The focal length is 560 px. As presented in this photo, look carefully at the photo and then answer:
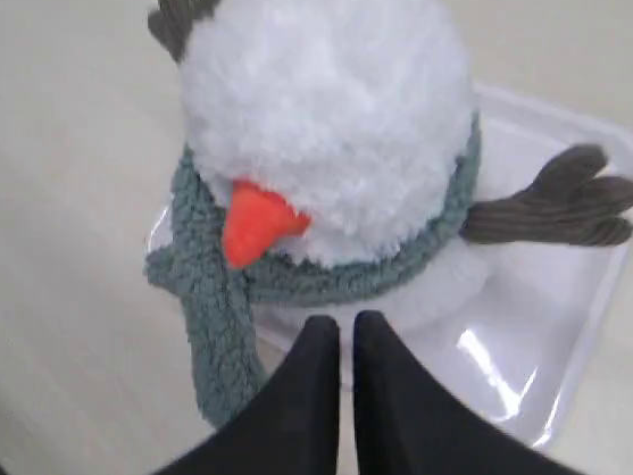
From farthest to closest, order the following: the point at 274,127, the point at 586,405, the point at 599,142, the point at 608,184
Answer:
the point at 599,142
the point at 586,405
the point at 608,184
the point at 274,127

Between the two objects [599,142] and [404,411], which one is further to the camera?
[599,142]

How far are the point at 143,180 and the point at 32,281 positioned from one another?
100mm

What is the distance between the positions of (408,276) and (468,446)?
0.162 m

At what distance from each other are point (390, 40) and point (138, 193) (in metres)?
0.264

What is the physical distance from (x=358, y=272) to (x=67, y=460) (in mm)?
227

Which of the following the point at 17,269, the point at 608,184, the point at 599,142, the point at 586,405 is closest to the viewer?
the point at 608,184

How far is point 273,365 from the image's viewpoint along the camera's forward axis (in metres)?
0.329

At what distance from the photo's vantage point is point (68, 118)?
43.1 cm

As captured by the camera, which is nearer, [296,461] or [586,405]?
[296,461]

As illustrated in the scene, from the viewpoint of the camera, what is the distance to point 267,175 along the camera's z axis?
0.592 ft

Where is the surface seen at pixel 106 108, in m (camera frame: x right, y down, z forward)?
(-0.159, -0.098, 0.426)

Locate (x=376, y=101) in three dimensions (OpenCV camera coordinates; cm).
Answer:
(1.9, -4.4, 17.9)

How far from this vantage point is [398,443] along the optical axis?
68 mm

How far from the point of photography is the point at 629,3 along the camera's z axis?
1.166 ft

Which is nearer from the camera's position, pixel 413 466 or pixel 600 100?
pixel 413 466

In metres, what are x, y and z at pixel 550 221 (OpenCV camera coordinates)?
(0.095, -0.007, 0.227)

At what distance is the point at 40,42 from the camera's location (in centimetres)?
46.3

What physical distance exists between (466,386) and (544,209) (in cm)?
12.1

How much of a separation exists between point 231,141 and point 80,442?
0.795 ft

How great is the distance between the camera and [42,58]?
0.457 metres

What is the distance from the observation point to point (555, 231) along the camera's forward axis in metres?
0.229

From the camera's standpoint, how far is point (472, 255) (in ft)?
0.923
